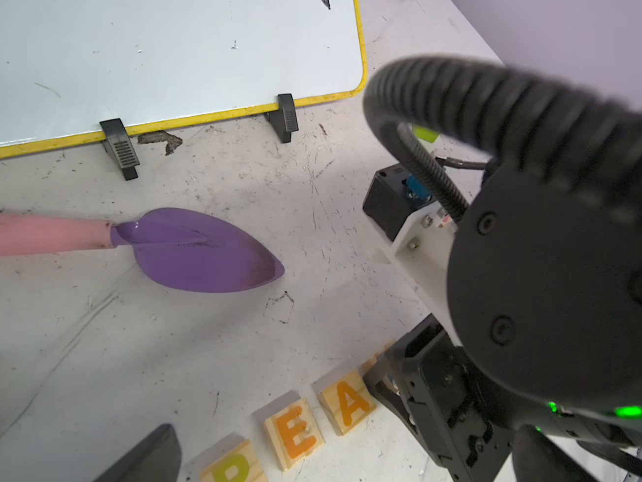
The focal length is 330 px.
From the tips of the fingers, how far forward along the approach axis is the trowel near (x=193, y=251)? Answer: Ignoring sideways offset, the trowel near (x=193, y=251) is ahead of the fingertips along the gripper's pointing direction by 0.136 meters.
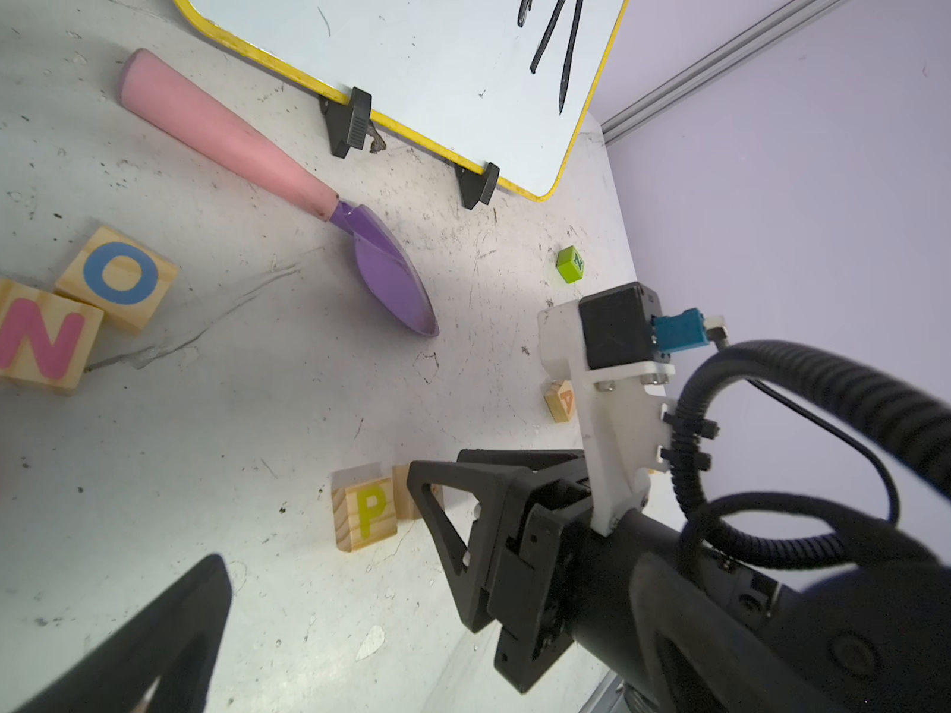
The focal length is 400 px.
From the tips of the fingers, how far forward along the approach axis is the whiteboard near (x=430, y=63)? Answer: Ignoring sideways offset, the whiteboard near (x=430, y=63) is ahead of the fingertips along the gripper's pointing direction by 0.272 meters.
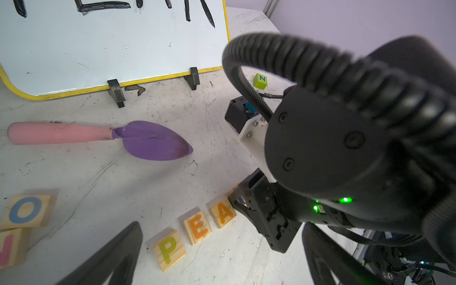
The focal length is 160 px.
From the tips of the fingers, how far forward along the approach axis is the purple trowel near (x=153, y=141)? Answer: Ignoring sideways offset, the purple trowel near (x=153, y=141) is ahead of the fingertips along the gripper's pointing direction by 0.142 meters.
